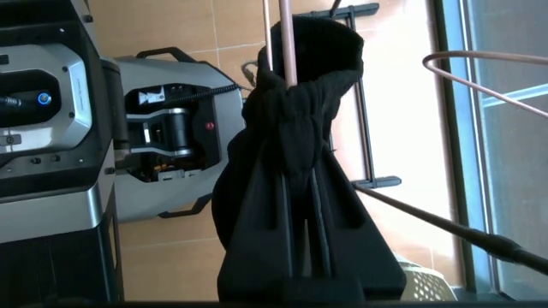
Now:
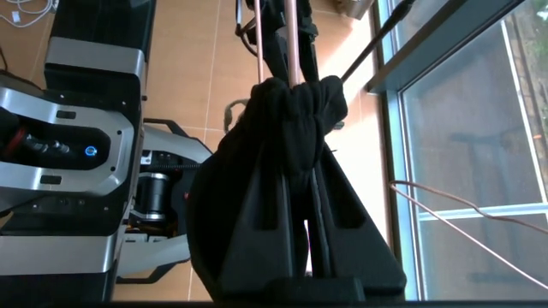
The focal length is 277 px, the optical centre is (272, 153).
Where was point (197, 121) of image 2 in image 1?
[205, 42]
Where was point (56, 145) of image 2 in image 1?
[1, 100]
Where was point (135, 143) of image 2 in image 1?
[92, 79]
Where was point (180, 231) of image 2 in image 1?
[211, 162]
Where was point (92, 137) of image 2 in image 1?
[40, 81]
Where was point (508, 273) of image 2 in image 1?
out of view
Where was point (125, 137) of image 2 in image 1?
[74, 73]
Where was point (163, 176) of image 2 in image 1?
[181, 110]
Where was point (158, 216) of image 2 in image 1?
[187, 151]
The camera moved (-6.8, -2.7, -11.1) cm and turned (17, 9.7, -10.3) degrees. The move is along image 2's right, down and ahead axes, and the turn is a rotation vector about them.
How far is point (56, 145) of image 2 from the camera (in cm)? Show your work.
In image 1: (1, 100)
Lens distortion: small
Without the rotation = (1, 100) rotated by (-17, -9.7, 10.3) degrees = (-84, 121)
Shift in x = -84 - 56 = -140 px
Pixels from centre = -84 - 272 = -356 px
Depth = (focal length * move right - pixels from centre * move ahead) / shift = (277 * (-6.8) - (-356) * (-11.1)) / (-140) = (-1883.6 - 3951.6) / (-140) = -5835.2 / (-140) = 41.7 cm
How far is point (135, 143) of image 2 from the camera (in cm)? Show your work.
In image 1: (92, 79)
Lens distortion: small
Without the rotation = (92, 79) rotated by (-17, -9.7, 10.3) degrees = (40, 121)
Shift in x = 40 - 135 = -95 px
Pixels from centre = 40 - 272 = -232 px
Depth = (focal length * move right - pixels from centre * move ahead) / shift = (277 * (-6.8) - (-232) * (-11.1)) / (-95) = (-1883.6 - 2575.2) / (-95) = -4458.8 / (-95) = 46.9 cm
